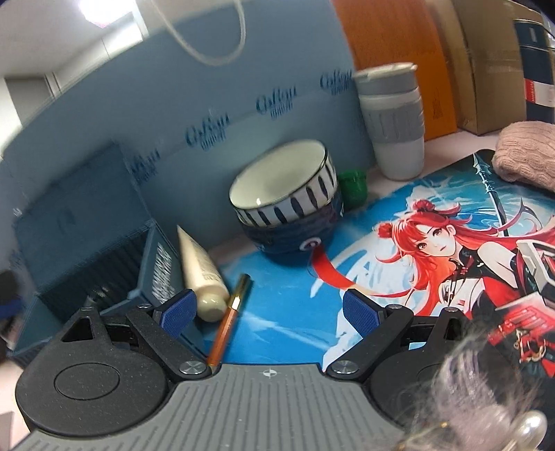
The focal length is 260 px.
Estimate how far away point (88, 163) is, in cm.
22.1
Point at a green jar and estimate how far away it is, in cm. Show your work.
Location: (352, 187)
Edge pixels: (350, 170), (357, 208)
Span in pixels = sqrt((357 - 350)^2 + (208 - 170)^2) = 39 px
True span ≈ 4.4 cm
Distance from the camera = focal length * true span / span in pixels = 260 * 4.4 / 39 = 29.3 cm
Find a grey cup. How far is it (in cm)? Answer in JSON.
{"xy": [392, 121], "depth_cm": 25.3}
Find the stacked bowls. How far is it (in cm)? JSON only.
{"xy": [288, 208], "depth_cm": 21.7}
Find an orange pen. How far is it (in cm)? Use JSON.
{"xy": [231, 319], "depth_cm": 21.7}
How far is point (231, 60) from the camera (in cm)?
23.5
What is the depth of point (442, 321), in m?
0.071
